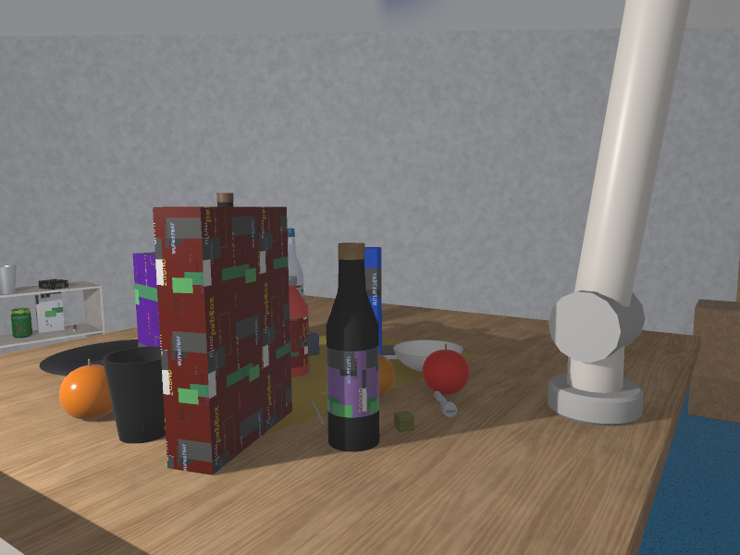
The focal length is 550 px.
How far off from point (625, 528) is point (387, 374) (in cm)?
36.6

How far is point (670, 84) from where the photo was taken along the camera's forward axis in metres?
0.634

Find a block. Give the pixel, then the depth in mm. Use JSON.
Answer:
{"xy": [403, 421], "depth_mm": 670}

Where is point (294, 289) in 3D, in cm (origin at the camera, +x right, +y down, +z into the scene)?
(-12.3, 1.9, 89.8)

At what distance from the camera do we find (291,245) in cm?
113.0

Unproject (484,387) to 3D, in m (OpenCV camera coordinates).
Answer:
(0.173, 0.166, 0.835)

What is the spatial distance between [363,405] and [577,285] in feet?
1.054

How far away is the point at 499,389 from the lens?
32.36 inches

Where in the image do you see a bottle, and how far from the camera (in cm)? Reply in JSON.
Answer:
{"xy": [352, 358], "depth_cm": 60.3}

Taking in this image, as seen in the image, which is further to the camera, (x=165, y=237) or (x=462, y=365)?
(x=462, y=365)

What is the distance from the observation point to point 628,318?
0.683 metres

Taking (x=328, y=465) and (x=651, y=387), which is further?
(x=651, y=387)

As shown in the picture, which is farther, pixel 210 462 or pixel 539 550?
pixel 210 462

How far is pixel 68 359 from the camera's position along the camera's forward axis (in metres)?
0.961

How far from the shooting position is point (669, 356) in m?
0.996

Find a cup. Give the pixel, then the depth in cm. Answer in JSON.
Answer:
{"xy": [136, 393], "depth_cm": 62.9}

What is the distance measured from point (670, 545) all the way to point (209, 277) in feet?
6.816

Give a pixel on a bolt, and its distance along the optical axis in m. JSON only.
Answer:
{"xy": [447, 406], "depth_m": 0.710}

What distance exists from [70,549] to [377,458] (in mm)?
295

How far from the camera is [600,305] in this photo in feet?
2.198

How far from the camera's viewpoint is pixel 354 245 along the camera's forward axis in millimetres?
603
